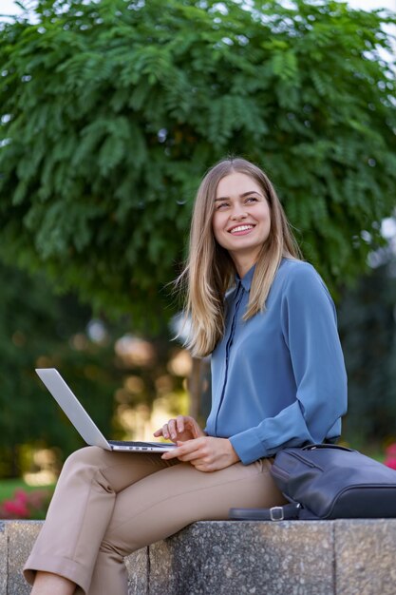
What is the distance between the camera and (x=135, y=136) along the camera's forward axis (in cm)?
607

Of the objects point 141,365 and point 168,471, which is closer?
point 168,471

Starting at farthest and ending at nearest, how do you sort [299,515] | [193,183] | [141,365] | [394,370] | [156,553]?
1. [141,365]
2. [394,370]
3. [193,183]
4. [156,553]
5. [299,515]

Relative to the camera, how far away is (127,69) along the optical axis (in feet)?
18.5

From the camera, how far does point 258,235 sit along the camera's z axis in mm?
3344

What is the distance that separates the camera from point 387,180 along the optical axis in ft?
20.7

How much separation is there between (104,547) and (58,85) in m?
3.60

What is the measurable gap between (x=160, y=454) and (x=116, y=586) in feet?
1.44

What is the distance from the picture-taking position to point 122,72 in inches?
223

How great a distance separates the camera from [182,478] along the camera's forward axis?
302cm

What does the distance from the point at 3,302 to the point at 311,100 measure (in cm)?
1647

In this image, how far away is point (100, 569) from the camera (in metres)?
2.92

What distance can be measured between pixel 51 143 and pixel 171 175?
0.75 m

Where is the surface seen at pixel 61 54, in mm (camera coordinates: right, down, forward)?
(-789, -1400, 5867)

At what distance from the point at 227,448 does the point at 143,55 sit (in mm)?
3213

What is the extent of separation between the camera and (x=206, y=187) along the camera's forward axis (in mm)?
3465

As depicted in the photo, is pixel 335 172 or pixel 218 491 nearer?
pixel 218 491

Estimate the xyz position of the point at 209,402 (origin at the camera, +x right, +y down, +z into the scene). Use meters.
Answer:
(0.11, 1.05, 10.17)

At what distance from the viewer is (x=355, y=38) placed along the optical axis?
598 cm

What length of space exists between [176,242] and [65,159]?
0.93m

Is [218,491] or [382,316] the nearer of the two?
[218,491]

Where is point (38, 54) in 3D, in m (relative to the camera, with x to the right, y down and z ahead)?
(-0.94, -1.42, 5.97)

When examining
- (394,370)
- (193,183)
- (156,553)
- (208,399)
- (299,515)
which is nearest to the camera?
(299,515)
